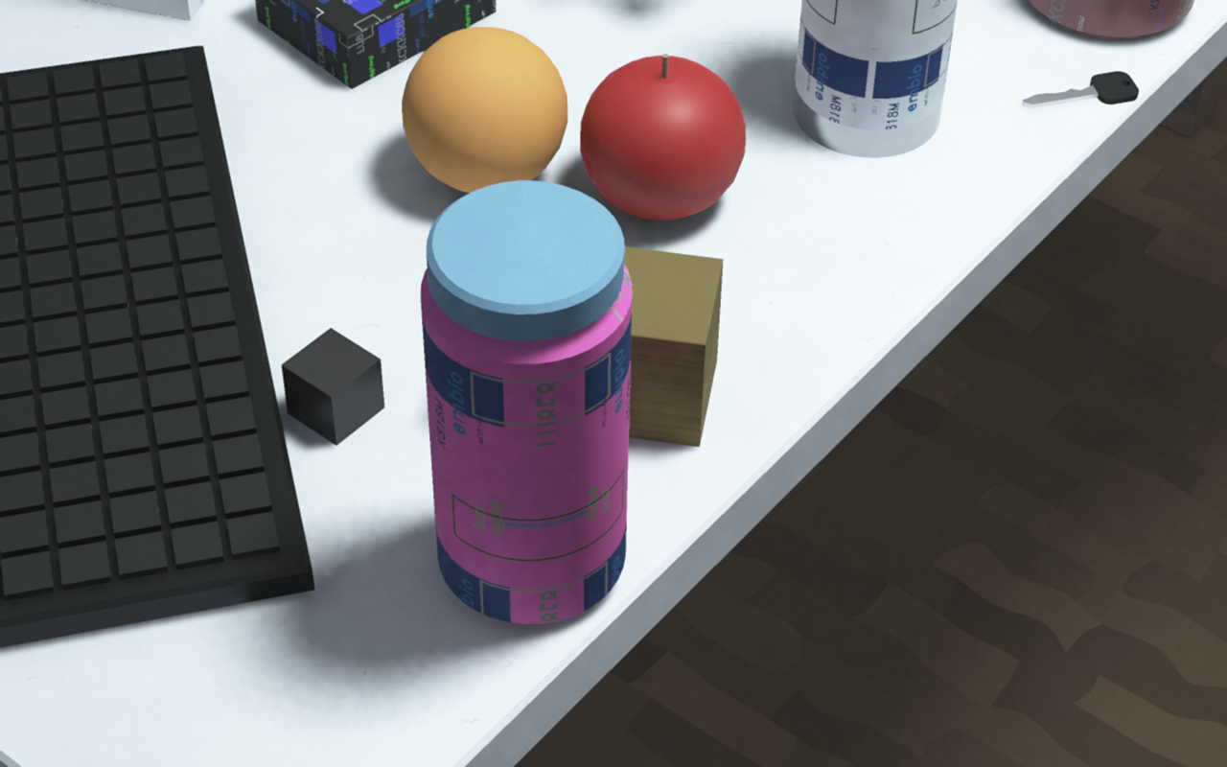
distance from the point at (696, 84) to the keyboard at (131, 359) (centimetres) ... 24.0
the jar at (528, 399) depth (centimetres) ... 70.0
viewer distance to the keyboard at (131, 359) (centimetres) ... 84.8
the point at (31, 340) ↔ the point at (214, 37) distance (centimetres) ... 20.9
